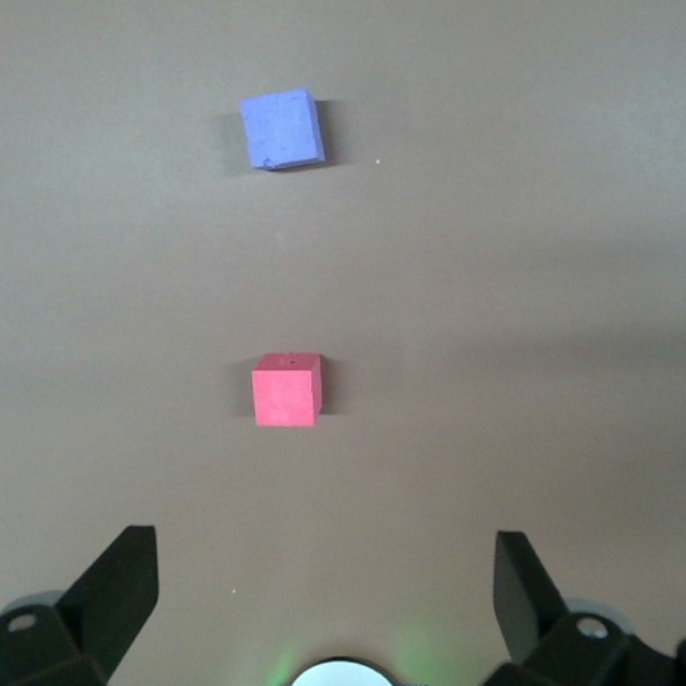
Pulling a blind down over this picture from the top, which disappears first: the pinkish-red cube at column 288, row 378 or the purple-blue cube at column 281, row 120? The purple-blue cube
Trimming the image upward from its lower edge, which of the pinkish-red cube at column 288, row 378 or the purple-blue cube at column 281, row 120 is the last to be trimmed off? The purple-blue cube
